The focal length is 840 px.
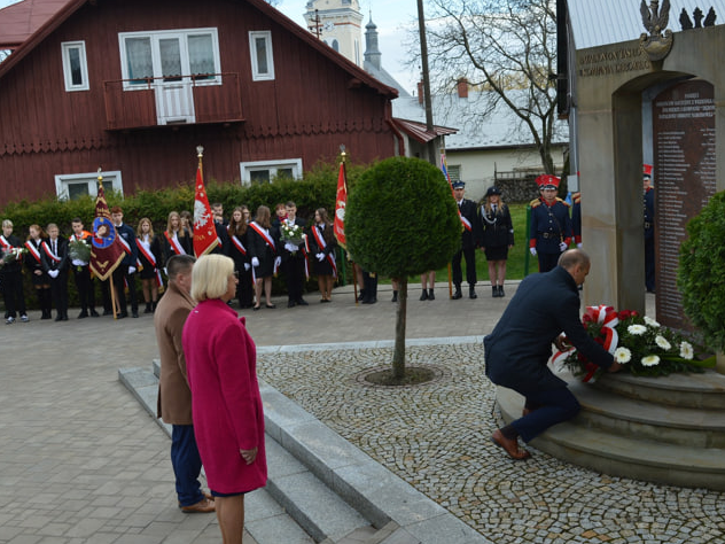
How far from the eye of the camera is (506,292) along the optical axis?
16.5 m

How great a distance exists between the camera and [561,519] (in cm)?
572

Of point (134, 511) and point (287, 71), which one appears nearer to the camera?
point (134, 511)

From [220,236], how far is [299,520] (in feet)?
34.6

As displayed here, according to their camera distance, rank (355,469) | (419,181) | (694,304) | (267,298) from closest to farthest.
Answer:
(694,304)
(355,469)
(419,181)
(267,298)

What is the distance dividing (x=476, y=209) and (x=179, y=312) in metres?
10.9

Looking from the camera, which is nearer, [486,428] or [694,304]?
[694,304]

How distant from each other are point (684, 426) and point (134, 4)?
68.8 feet

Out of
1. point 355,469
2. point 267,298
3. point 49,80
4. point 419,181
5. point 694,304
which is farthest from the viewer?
point 49,80

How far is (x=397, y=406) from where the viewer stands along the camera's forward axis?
8.78 meters

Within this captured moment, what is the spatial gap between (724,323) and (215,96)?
67.5 ft

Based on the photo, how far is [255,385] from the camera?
539 centimetres

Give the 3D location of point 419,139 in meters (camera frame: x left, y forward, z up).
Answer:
(-1.81, 26.62, 4.21)

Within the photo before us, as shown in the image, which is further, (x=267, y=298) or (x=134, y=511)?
(x=267, y=298)

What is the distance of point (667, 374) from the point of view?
690cm

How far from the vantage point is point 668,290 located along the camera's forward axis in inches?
332

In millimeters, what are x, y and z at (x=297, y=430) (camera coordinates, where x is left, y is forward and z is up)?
(622, 8049, -1528)

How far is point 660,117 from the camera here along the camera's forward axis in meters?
8.07

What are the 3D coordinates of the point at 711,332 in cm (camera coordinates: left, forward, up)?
(-193, 459, -33)

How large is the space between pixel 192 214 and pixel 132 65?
7.56 metres

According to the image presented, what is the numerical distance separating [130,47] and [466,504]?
67.7 feet

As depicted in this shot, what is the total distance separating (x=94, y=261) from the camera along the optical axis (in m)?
17.1

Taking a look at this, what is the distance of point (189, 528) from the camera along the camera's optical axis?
260 inches
